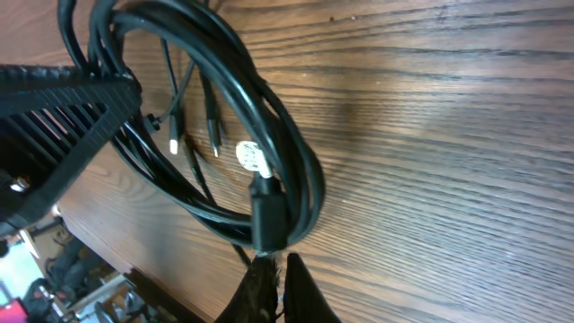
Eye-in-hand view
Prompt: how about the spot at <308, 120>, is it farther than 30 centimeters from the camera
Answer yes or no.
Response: no

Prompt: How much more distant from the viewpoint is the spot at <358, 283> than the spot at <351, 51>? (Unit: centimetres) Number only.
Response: 5.5

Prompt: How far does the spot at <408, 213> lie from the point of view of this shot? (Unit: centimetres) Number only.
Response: 15.1

